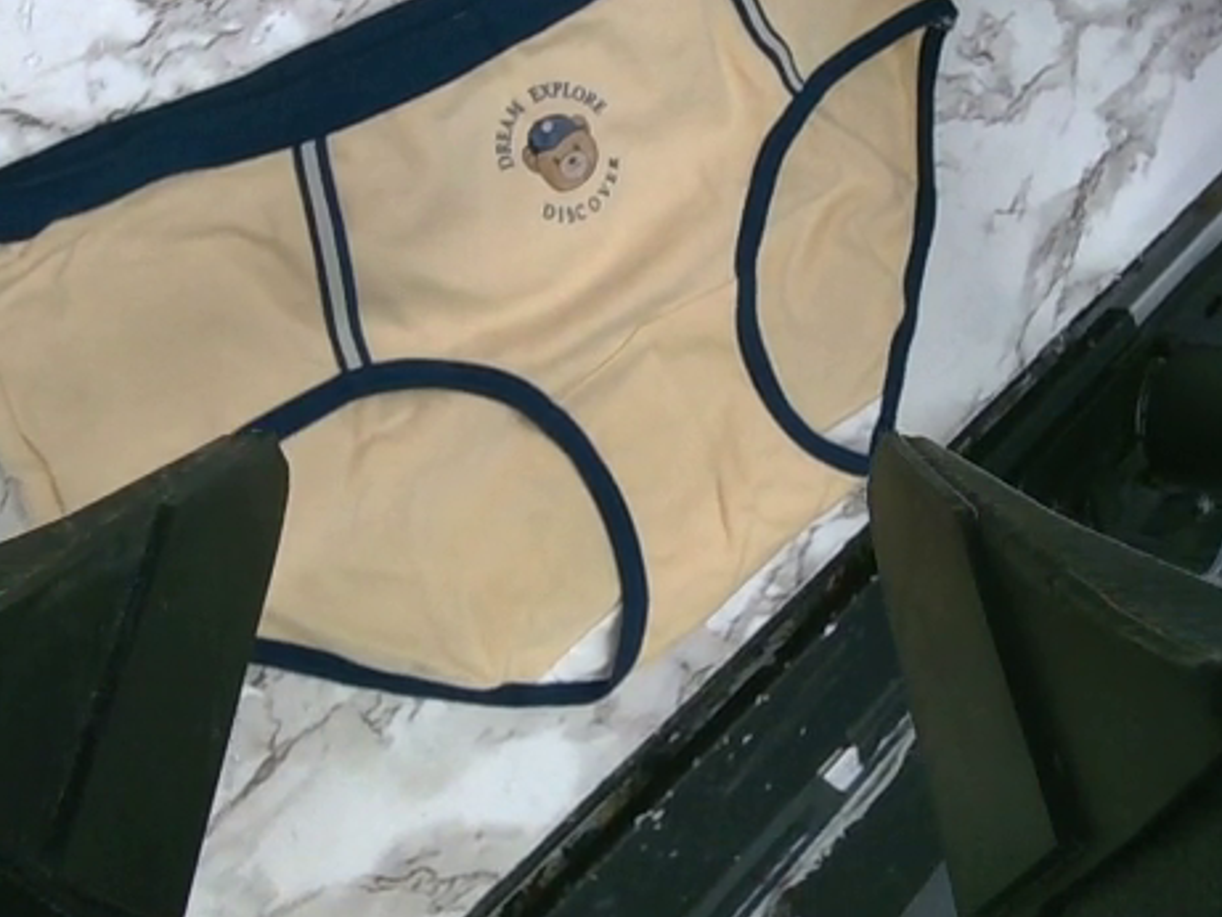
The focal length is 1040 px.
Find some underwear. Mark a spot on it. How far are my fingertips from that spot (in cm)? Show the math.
Where the fingertips would meet: at (574, 460), depth ~ 14.9 cm
Underwear: at (550, 250), depth ~ 30.0 cm
Forward = object depth - fingertip depth = 30.0 - 14.9 = 15.1 cm
Right of the fingertips ~ -1.4 cm
Down from the fingertips ~ -4.1 cm
Straight-line distance = sqrt(forward**2 + right**2 + down**2) = sqrt(15.1**2 + (-1.4)**2 + (-4.1)**2) = 15.7 cm
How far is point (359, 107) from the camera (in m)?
0.266
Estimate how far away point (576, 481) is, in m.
0.308
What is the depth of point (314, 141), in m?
0.261
